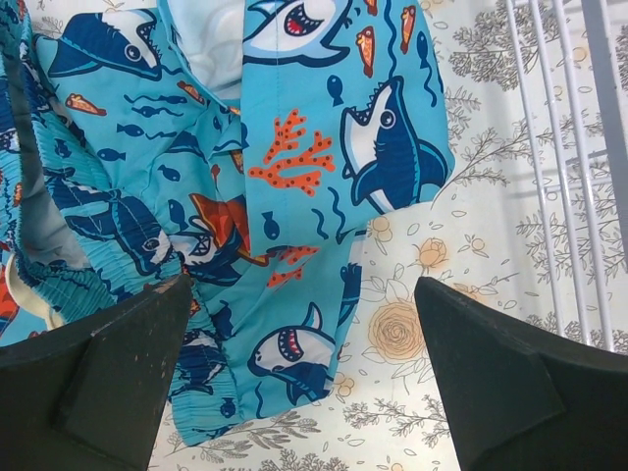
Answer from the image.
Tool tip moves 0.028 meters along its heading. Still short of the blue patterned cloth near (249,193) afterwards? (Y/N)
Y.
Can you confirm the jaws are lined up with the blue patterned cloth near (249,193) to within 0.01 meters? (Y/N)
N.
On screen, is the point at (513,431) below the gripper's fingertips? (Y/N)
Y.
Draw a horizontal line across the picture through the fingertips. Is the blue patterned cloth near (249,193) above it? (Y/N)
Y.
